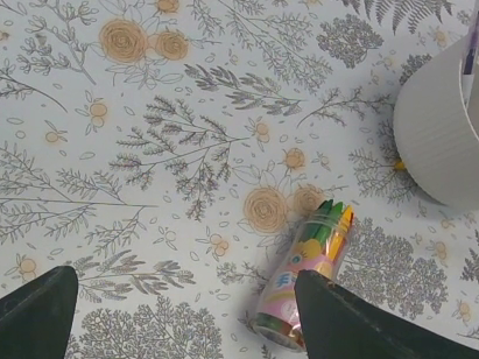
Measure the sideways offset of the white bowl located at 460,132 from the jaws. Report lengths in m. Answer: Right 0.205 metres
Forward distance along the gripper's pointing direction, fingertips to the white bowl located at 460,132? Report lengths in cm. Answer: 19.1 centimetres
